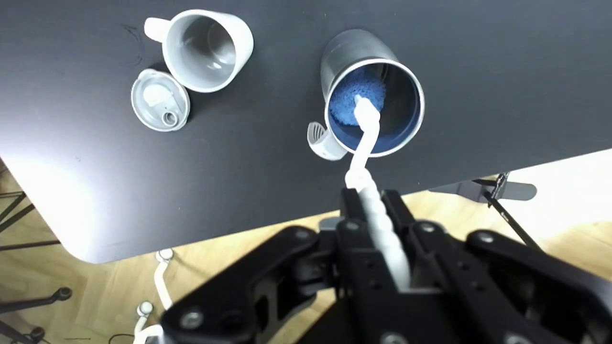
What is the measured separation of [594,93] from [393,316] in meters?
0.614

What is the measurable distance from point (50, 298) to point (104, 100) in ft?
5.517

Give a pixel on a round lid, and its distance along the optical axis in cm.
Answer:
(160,103), 53.2 cm

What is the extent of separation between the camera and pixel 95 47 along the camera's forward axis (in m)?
0.513

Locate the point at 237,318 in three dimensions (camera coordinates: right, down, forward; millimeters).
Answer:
(-17, 36, 86)

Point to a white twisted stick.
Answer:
[367,136]

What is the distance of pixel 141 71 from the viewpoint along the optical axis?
52.5cm

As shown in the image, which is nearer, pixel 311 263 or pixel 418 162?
pixel 311 263

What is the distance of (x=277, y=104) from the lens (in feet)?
1.774

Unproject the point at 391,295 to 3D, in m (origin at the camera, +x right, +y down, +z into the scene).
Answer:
(0.021, 0.030, 0.086)

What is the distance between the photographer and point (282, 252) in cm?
11.0

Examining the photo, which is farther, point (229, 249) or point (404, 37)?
point (229, 249)

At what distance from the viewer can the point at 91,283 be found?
1.767 metres

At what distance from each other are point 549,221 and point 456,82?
1.360m

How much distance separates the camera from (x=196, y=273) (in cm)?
173.1

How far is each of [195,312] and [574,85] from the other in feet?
2.026

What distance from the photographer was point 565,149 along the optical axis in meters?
0.555

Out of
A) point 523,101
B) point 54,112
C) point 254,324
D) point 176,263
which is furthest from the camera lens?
point 176,263

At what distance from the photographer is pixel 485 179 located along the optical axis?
4.640 feet
